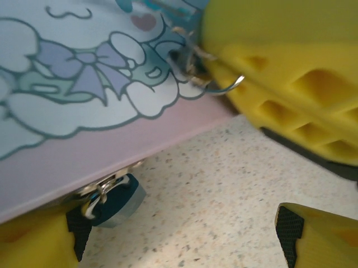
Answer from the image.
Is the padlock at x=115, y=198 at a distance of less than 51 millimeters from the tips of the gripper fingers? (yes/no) Yes
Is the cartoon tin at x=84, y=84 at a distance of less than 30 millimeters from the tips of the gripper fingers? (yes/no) No
